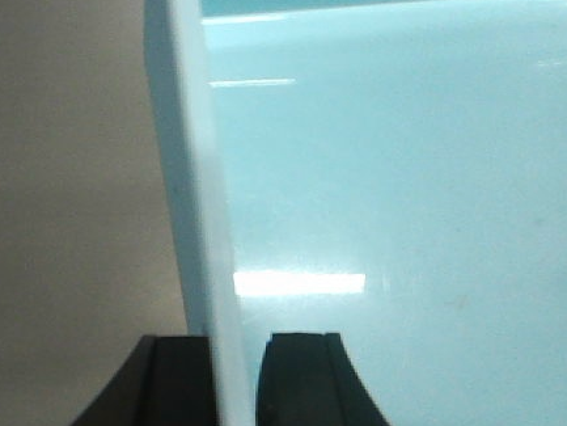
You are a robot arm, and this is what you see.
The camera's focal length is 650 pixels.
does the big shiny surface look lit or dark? lit, with bright reflections
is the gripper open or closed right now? open, at least partly
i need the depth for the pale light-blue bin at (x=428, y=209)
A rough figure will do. Its depth is about 207mm.
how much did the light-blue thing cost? can't tell from the photo
